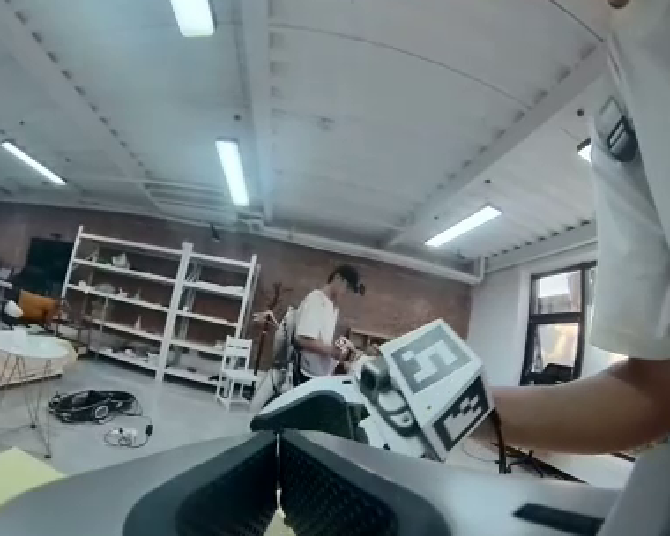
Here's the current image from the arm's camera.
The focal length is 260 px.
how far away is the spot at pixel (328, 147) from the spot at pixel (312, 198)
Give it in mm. 1160
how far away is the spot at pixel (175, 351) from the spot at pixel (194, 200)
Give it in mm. 2450
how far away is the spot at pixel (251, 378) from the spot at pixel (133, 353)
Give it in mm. 1938
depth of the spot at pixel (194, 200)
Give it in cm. 377.0
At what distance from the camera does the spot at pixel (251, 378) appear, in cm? 328.9
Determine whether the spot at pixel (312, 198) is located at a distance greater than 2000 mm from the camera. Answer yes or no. Yes
